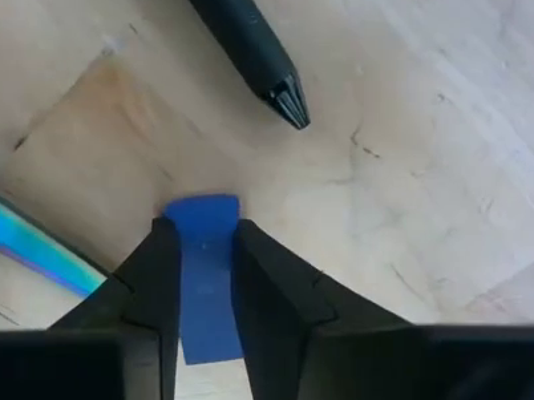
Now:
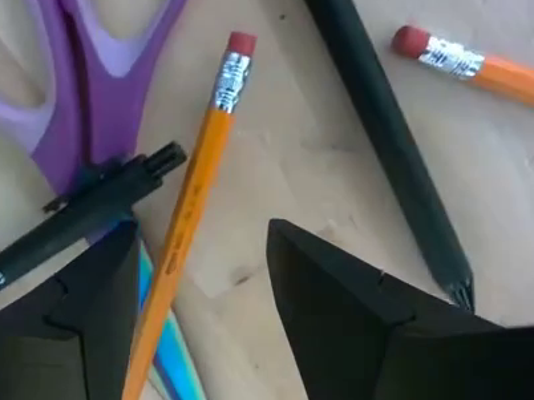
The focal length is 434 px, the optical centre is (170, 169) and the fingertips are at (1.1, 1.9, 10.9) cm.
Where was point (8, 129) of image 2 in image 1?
out of view
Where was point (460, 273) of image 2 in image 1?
[279, 73]
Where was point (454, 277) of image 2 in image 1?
[273, 79]
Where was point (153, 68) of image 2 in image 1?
out of view
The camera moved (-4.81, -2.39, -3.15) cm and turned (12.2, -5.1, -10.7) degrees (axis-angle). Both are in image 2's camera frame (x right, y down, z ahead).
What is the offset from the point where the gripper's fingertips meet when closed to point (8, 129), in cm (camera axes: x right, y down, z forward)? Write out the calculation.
In image 1: out of view, so can't triangulate
Depth by eye ≈ 12.4 cm
Right of the camera = (x − centre x) × depth / focal length = (8 − 170) × 12.4 / 434 = -4.6 cm
Down from the camera = (y − centre y) × depth / focal length = (129 − 169) × 12.4 / 434 = -1.1 cm
From the fingertips = (right, down, depth) − fingertips = (-4.6, -1.1, 12.4) − (1.1, 1.9, 10.9) = (-5.7, -3.0, 1.5) cm
Is that point where the fingertips would close? no
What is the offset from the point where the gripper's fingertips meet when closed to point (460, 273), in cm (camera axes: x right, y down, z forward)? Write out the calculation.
In image 1: (279, 73)
Lens distortion: small
With the camera's turn undone = (279, 73) rotated by (-12.2, 5.1, 10.7) degrees = (326, 191)
Shift in x = 326 − 460 = -134 px
Pixels from centre = 326 − 170 = 156 px
Depth = (focal length × move right − pixels from centre × move ahead) / shift = (434 × (-4.81) − 156 × (-3.15)) / (-134) = (-2087.54 − (-491.4)) / (-134) = -1596.14 / (-134) = 11.9 cm
Right of the camera ≈ 8.1 cm
Down from the camera ≈ 2.9 cm
From the fingertips = (right, down, depth) − fingertips = (8.1, 2.9, 11.9) − (1.1, 1.9, 10.9) = (7.0, 1.0, 1.0) cm
Is that point where the fingertips would close? no
